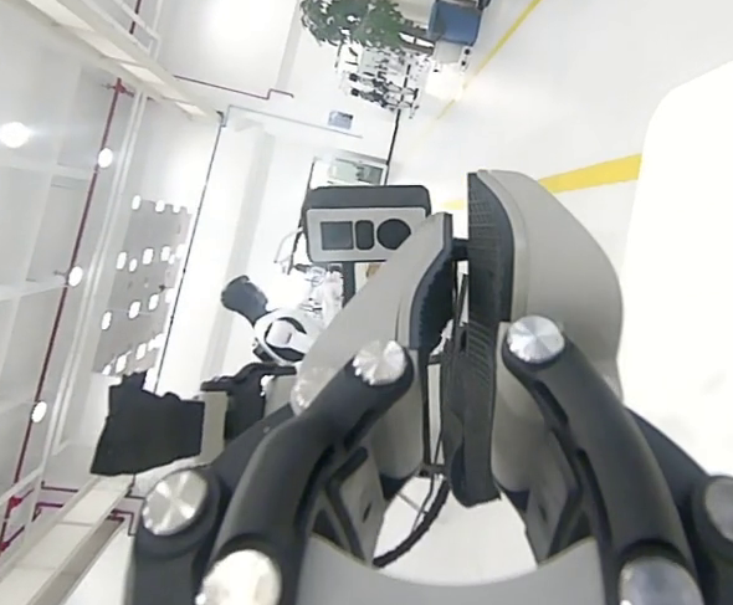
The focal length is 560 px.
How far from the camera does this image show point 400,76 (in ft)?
21.651

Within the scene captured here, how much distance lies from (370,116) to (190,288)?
3.305 metres

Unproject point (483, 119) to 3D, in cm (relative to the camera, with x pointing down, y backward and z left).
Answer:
(-153.3, -433.5, -99.1)

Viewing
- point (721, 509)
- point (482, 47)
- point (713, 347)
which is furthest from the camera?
point (482, 47)

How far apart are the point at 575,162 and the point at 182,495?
8.570 feet

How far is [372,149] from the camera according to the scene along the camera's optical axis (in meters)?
7.593

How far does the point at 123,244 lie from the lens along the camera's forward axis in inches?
311.39

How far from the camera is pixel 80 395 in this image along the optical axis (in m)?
8.030

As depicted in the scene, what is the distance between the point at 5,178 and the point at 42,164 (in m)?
0.459

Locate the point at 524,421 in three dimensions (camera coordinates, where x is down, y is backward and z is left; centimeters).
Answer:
(1.8, -8.9, -2.6)

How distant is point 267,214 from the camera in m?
7.701

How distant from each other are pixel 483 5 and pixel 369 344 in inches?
233.88

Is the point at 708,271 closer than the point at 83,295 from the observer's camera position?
Yes

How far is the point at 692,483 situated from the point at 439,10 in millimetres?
5946

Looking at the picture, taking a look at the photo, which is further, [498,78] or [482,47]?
[482,47]

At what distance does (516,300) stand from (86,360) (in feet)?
28.375

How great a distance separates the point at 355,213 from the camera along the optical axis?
288mm

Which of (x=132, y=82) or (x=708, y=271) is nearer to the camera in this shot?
(x=708, y=271)

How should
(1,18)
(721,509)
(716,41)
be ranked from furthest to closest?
(1,18) → (716,41) → (721,509)

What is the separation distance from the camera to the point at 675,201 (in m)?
0.507

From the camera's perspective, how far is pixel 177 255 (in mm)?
7992

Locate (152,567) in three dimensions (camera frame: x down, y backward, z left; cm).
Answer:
(3.0, -7.8, 2.4)

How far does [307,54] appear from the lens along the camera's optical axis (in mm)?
7190
